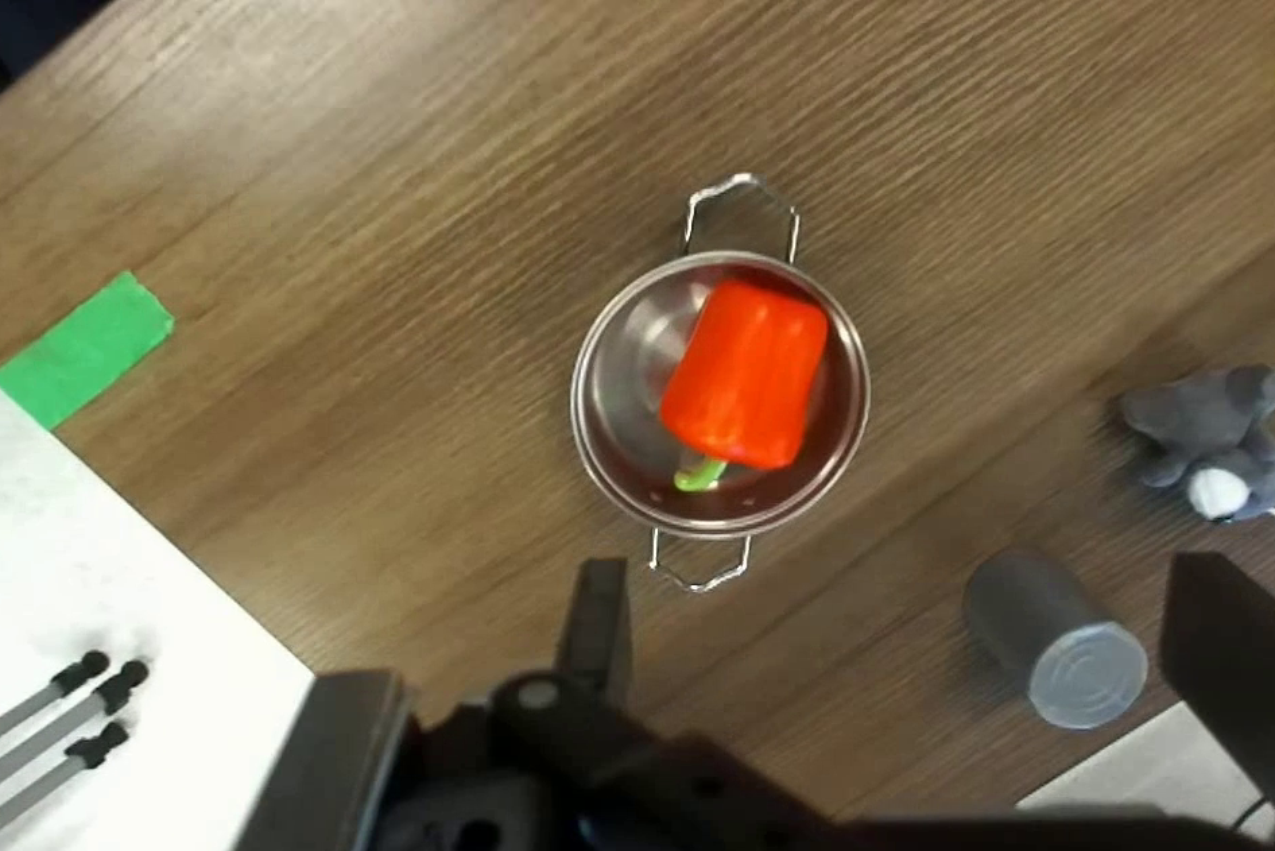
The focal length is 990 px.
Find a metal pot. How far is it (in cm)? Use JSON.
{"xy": [630, 393], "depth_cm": 34.4}
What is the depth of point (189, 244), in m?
0.314
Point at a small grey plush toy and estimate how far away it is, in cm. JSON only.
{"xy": [1209, 432], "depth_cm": 36.0}
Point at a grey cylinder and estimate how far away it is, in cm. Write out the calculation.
Pixel: (1054, 639)
Endpoints: (977, 567), (1125, 713)
Size in the image = sqrt((1125 - 977)^2 + (713 - 567)^2) = 208 px
Actual size ≈ 7.6 cm
Depth = focal length * actual size / size in the image = 990 * 7.6 / 208 = 36.2 cm
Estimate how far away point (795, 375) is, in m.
0.321
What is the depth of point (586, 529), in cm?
36.7
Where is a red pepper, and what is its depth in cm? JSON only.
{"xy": [745, 378], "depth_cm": 31.7}
